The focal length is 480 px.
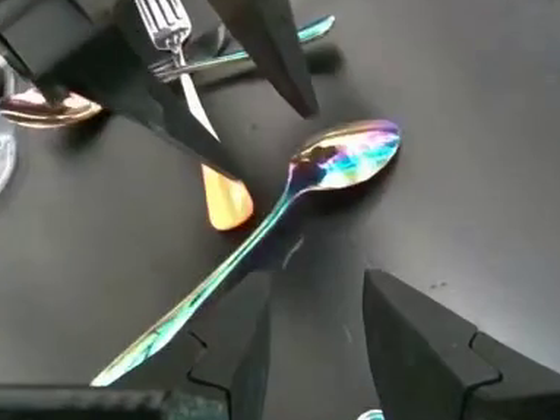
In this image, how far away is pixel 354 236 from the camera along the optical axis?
19.2cm

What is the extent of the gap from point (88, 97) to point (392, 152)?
118 millimetres

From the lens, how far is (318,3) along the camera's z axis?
0.892ft

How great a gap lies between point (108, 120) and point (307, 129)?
12.5 centimetres

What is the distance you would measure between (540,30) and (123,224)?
0.21 m

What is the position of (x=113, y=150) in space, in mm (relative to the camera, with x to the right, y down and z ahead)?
(-93, -33, 263)

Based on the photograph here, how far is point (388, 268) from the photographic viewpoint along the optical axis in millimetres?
181

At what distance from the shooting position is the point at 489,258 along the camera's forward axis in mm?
171

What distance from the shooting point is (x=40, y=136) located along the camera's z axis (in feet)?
0.96

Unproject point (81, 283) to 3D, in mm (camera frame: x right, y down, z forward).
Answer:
(-95, 35, 223)

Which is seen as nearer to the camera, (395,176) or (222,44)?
(395,176)

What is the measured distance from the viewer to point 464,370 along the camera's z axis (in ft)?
0.21

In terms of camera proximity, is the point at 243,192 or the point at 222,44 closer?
the point at 243,192

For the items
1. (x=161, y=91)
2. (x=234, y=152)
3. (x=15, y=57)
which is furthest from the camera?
(x=234, y=152)

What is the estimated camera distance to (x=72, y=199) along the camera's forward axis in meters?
0.25

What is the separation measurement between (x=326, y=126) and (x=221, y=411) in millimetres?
183

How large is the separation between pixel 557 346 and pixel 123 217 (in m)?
0.19

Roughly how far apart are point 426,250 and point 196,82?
0.529ft

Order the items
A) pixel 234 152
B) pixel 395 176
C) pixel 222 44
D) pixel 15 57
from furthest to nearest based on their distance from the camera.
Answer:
1. pixel 222 44
2. pixel 234 152
3. pixel 395 176
4. pixel 15 57

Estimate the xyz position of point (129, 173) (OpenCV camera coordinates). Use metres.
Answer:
(-0.080, -0.019, 0.250)

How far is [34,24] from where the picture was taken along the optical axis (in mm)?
140

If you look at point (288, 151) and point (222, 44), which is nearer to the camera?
point (288, 151)

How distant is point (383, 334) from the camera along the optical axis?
0.293 ft
